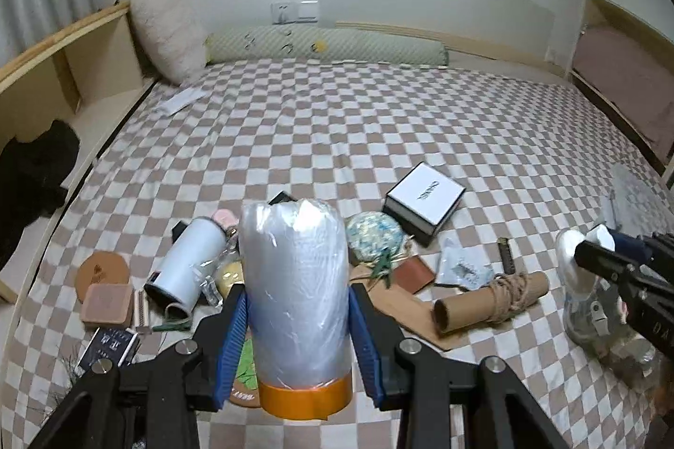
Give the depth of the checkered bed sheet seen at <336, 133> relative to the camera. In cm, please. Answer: 60.1 cm.
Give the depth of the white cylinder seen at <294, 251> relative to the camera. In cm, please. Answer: 10.0 cm.
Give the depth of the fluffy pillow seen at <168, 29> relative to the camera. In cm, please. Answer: 63.4 cm.
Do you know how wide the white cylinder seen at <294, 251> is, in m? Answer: 0.037 m.
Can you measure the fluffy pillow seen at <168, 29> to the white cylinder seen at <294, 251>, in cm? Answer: 83.9 cm.
